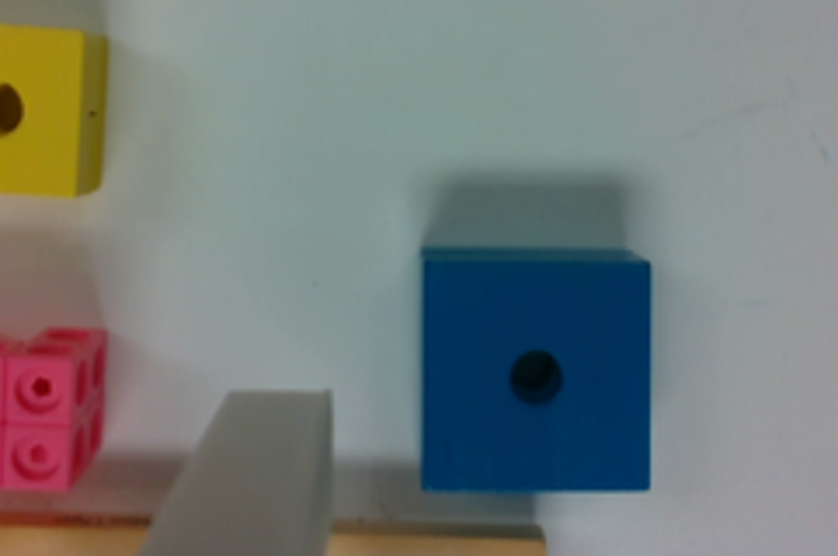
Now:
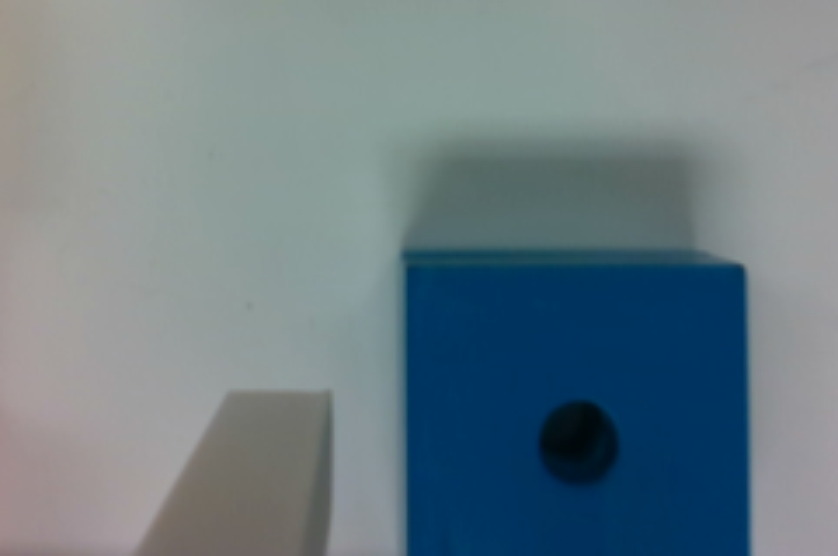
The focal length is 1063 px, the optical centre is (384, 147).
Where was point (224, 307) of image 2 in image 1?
[310, 287]
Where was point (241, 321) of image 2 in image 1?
[321, 296]
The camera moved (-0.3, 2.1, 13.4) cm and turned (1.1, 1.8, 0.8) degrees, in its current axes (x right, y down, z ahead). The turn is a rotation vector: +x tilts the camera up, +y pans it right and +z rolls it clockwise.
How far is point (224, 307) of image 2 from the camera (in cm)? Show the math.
In image 1: (310, 287)
Lens distortion: small
With the camera's turn undone = (310, 287) rotated by (-1.1, -1.8, -0.8) degrees = (278, 309)
Shift in x = 278 - 224 = 54 px
Pixels from centre = 278 - 384 = -106 px
Depth = (focal length * move right - pixels from centre * move ahead) / shift = (1063 * (-0.3) - (-106) * 13.4) / 54 = (-318.9 - (-1420.4)) / 54 = 1101.5 / 54 = 20.4 cm
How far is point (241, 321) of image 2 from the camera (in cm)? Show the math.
In image 1: (321, 296)
Lens distortion: small
With the camera's turn undone = (321, 296) rotated by (-1.1, -1.8, -0.8) degrees = (289, 318)
Shift in x = 289 - 241 = 48 px
Pixels from centre = 289 - 384 = -95 px
Depth = (focal length * move right - pixels from centre * move ahead) / shift = (1063 * (-0.3) - (-95) * 13.4) / 48 = (-318.9 - (-1273)) / 48 = 954.1 / 48 = 19.9 cm
